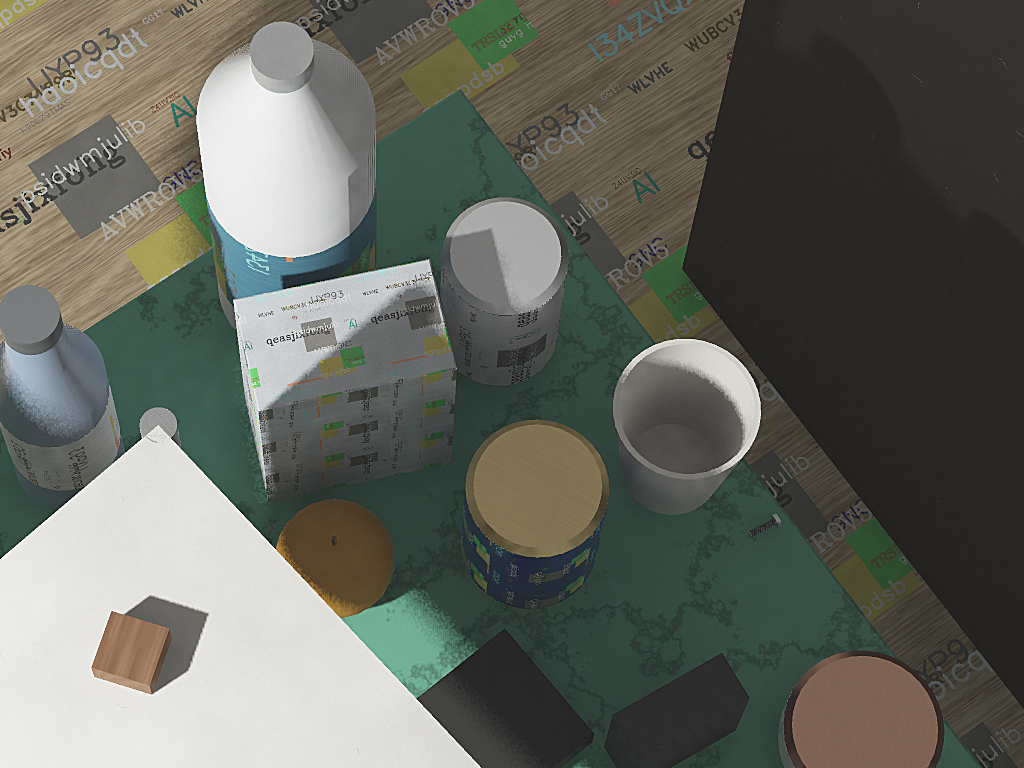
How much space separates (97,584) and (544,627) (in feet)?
1.200

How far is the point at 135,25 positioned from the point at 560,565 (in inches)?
40.64

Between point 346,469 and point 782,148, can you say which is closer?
point 346,469

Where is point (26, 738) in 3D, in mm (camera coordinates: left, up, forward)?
(215, -157, 1503)

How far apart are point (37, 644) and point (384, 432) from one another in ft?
1.020

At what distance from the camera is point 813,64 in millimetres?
2117

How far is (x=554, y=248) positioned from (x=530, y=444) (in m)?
0.105

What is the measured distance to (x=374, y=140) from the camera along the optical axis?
1.678 meters

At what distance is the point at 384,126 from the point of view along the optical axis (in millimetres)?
2639

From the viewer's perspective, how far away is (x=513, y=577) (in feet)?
5.813

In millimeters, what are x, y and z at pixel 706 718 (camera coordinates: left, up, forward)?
(-100, -171, 1737)

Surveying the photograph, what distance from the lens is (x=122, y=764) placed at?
1.501 m

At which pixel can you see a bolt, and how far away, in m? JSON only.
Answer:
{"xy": [766, 525], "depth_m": 1.845}

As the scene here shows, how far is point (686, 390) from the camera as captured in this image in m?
1.824

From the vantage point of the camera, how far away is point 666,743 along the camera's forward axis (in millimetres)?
1732

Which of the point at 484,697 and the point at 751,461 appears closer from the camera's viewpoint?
the point at 484,697

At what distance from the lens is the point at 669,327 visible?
2.594 m

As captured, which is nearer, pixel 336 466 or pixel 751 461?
pixel 336 466
